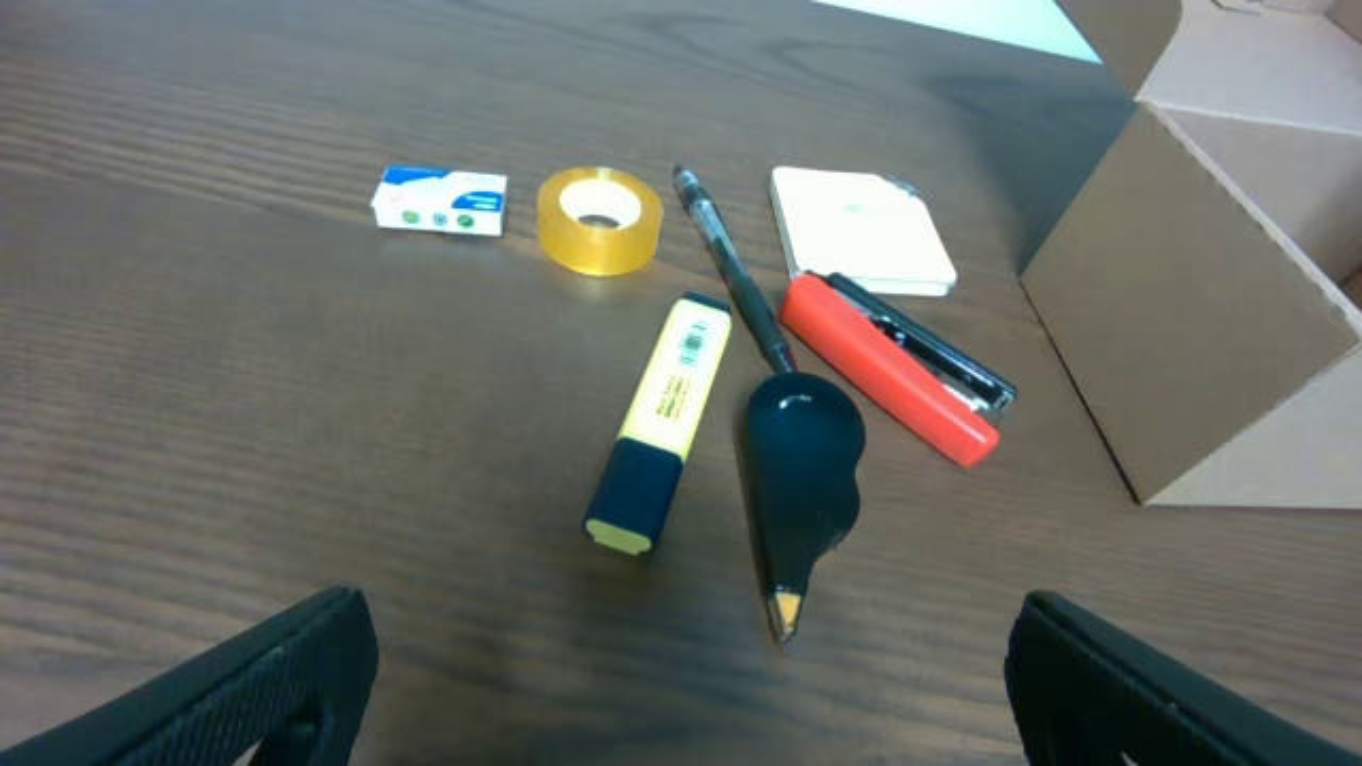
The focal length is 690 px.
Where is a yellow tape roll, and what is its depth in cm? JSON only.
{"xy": [599, 205], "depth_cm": 31.1}
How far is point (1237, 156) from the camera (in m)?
0.317
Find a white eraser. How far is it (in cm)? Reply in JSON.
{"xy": [428, 198], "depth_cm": 29.3}
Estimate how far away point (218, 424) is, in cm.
22.7
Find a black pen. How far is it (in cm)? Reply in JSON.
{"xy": [754, 311], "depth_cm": 29.5}
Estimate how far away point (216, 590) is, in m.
0.196
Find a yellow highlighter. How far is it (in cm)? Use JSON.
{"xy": [626, 513], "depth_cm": 21.6}
